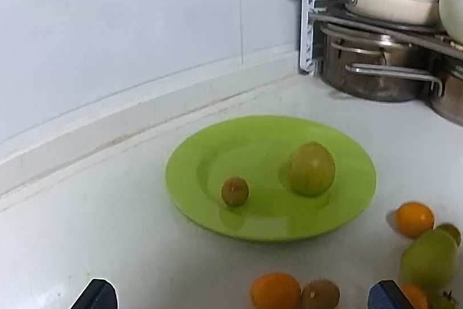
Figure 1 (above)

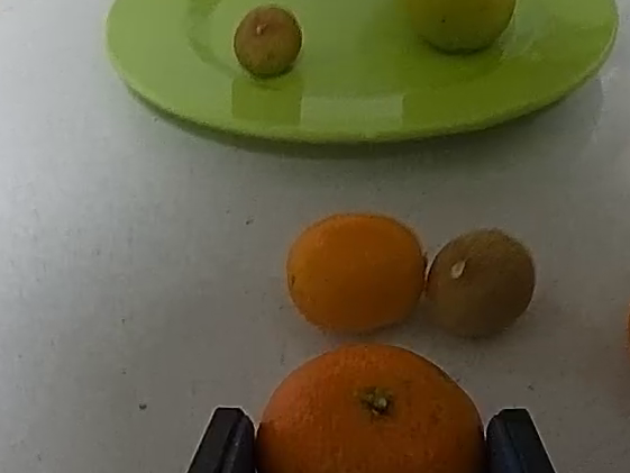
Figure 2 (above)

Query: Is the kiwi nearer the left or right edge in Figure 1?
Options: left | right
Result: right
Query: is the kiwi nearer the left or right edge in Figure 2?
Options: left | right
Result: right
